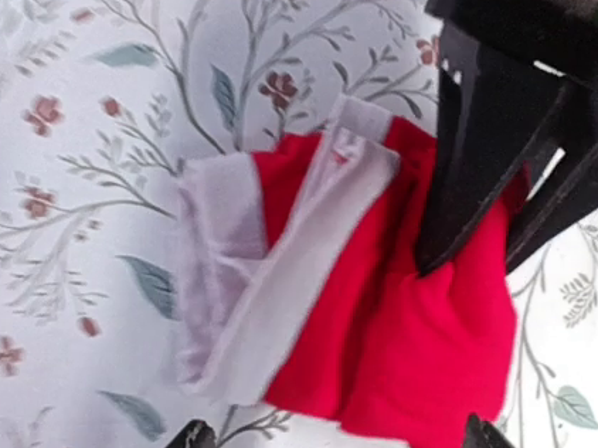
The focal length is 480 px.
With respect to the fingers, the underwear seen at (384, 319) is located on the right.
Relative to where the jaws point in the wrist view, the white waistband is 1.5 cm up.
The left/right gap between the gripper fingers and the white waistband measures 0.8 cm to the left.
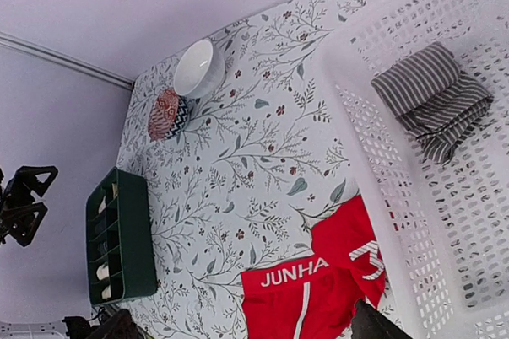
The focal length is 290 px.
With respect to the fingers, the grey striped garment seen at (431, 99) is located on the right.
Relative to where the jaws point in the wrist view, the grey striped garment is 5.5 cm up.
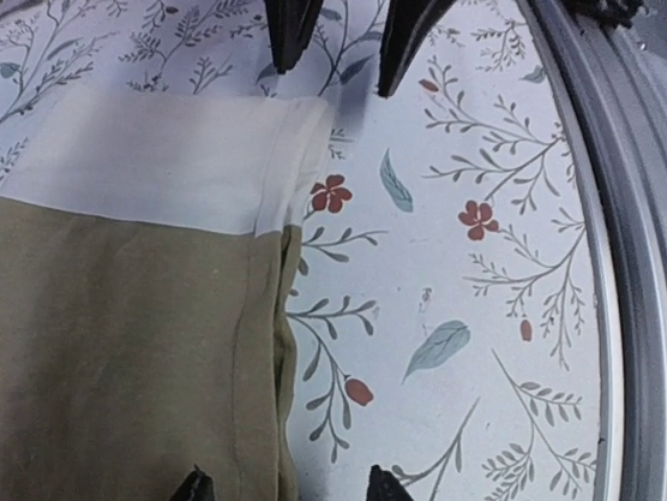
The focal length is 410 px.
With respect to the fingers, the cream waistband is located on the left.
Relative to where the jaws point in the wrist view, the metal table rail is 3.9 cm up.
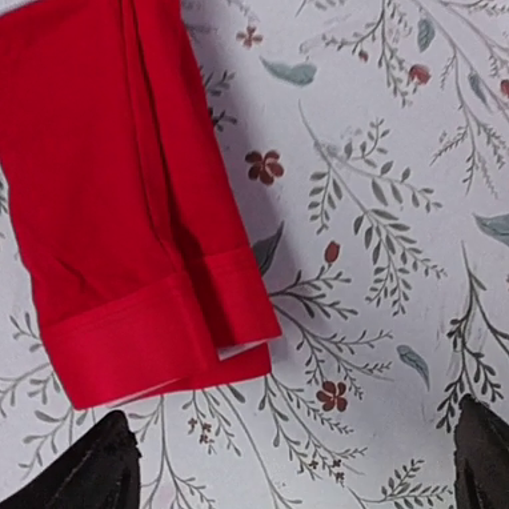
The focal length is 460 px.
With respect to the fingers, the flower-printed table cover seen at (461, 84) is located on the right.
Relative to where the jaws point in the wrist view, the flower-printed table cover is 4.9 cm up.
